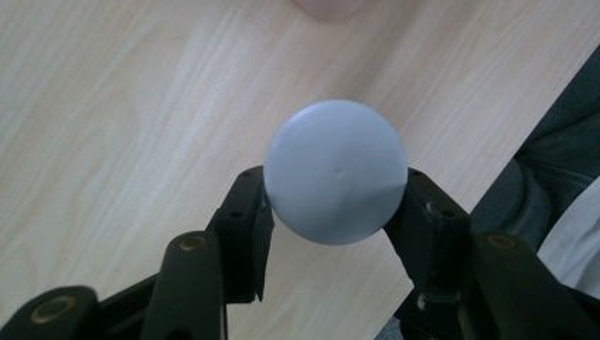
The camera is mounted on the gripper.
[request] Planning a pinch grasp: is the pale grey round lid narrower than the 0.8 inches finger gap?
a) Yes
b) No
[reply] b
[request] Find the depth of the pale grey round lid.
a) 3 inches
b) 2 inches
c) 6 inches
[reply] a
